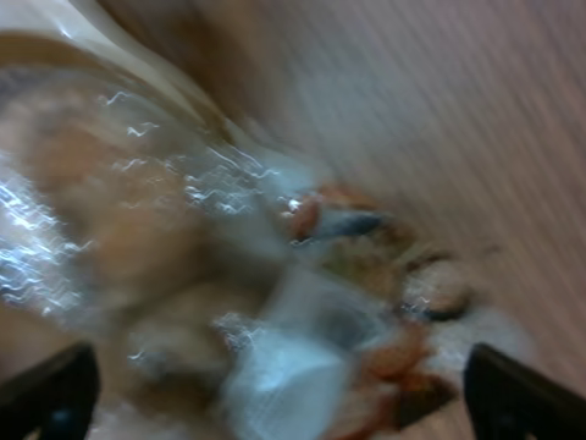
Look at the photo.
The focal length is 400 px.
### I want the one farther from the camera, the point at (204, 275) or the point at (66, 86).
The point at (204, 275).

### Checking: how far is the point at (272, 375) from my camera right now? I need it in m. Round it.
Around 0.14 m.

### Straight-line distance, the point at (410, 328) to the point at (272, 375)? I need it in m. Round it.
Around 0.05 m.

### Find which of the point at (410, 328) and the point at (71, 337) lies farther from the camera.
The point at (410, 328).

### distance from the point at (71, 337) to the point at (66, 86)? I need it in m. Round it.
Around 0.07 m.

